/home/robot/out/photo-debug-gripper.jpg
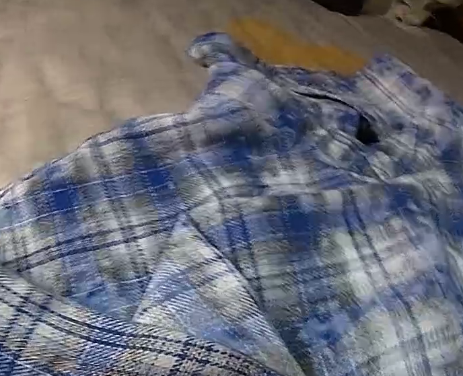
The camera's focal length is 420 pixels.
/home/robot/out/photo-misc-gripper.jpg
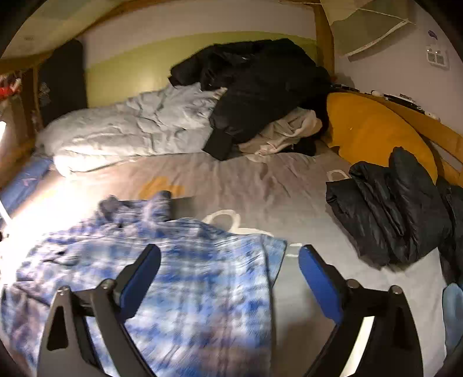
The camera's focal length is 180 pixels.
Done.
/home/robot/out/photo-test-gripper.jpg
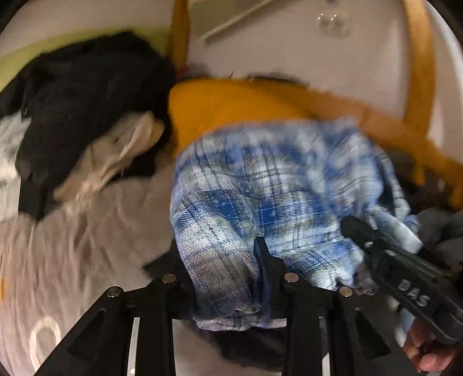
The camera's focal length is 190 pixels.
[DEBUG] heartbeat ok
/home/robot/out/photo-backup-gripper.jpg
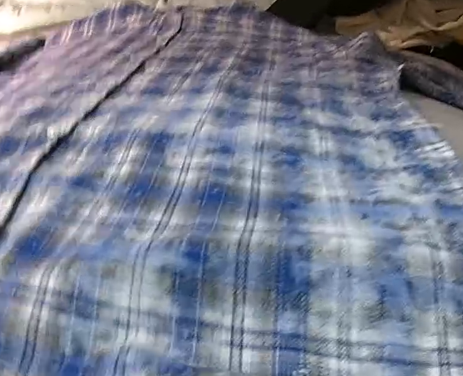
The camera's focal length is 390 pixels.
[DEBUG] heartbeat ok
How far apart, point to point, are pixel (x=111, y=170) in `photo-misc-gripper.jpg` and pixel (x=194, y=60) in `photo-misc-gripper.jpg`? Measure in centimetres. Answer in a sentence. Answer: The distance of pixel (x=111, y=170) in `photo-misc-gripper.jpg` from pixel (x=194, y=60) in `photo-misc-gripper.jpg` is about 56.6 cm.
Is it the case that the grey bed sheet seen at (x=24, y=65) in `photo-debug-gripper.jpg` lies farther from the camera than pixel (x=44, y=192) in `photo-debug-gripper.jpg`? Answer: Yep
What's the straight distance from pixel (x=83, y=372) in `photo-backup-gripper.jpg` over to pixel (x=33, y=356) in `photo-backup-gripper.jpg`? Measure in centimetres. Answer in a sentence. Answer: The Euclidean distance from pixel (x=83, y=372) in `photo-backup-gripper.jpg` to pixel (x=33, y=356) in `photo-backup-gripper.jpg` measures 2.6 cm.
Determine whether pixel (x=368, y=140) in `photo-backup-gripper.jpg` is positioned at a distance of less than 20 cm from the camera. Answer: Nope
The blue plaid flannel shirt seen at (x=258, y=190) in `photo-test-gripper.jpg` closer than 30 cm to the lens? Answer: Yep
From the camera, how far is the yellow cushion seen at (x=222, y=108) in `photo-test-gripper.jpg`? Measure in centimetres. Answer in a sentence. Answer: The distance between the lens and the yellow cushion seen at (x=222, y=108) in `photo-test-gripper.jpg` is 39.3 cm.
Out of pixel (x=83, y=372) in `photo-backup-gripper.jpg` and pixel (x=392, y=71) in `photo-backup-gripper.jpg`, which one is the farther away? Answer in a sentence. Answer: Checking pixel (x=83, y=372) in `photo-backup-gripper.jpg` against pixel (x=392, y=71) in `photo-backup-gripper.jpg`, the farther from the camera turns out to be pixel (x=392, y=71) in `photo-backup-gripper.jpg`.
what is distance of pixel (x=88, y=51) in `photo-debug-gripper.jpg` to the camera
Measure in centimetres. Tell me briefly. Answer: The depth at pixel (x=88, y=51) in `photo-debug-gripper.jpg` is 28.4 cm.
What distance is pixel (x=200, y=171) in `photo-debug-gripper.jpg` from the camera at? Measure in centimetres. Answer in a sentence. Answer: The estimated depth of pixel (x=200, y=171) in `photo-debug-gripper.jpg` from the camera is 18.5 cm.
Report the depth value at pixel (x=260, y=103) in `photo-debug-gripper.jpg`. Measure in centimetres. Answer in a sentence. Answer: From where the picture was taken, pixel (x=260, y=103) in `photo-debug-gripper.jpg` is about 19.7 cm away.
